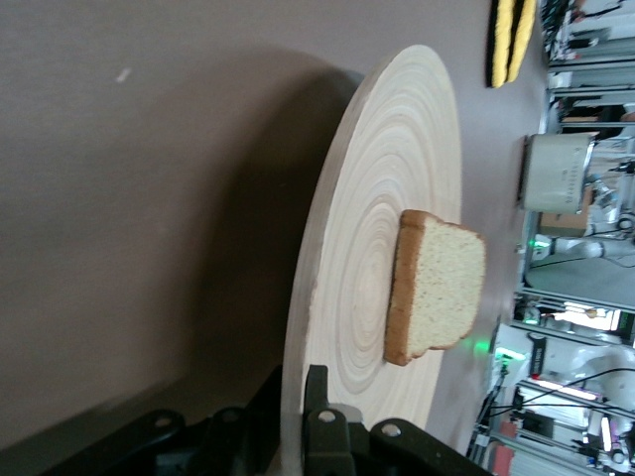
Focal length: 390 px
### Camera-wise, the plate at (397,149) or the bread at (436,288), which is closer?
The closer one is the plate.

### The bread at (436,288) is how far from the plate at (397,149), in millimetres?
My estimate is 111 mm.

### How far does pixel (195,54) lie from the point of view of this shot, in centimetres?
Pixel (195,54) sits about 13.4 cm away.

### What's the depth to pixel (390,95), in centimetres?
19.4 cm or so.

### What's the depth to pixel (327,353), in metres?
The camera is 0.194 m from pixel (327,353).

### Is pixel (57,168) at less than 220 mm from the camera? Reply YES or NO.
YES

